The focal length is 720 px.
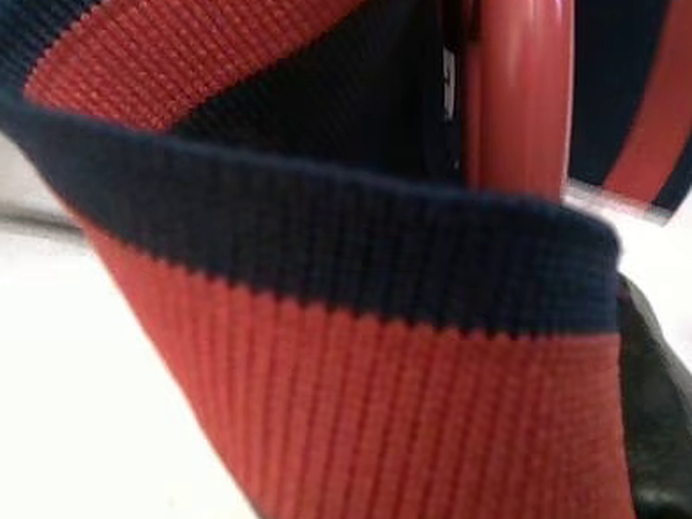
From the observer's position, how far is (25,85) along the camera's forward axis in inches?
2.23

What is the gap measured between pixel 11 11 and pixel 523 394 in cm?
4.8

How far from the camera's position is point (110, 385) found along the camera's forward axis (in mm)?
762

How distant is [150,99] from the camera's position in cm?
6.0

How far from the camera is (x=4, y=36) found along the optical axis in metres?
0.056

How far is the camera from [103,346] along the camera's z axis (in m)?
0.781

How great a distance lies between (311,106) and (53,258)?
2.743ft

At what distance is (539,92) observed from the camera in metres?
0.066

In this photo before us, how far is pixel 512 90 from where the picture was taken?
0.066m

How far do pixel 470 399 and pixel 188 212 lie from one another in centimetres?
2.5

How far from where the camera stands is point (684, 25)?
0.371 ft

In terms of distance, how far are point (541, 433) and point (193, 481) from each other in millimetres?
709

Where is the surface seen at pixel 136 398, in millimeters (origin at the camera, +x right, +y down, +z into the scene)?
(-207, 137, 754)

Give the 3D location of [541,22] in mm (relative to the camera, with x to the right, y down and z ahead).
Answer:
(18, -22, 64)

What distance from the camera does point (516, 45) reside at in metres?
0.065

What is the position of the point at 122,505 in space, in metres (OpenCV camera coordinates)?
(-0.207, 0.229, 0.715)
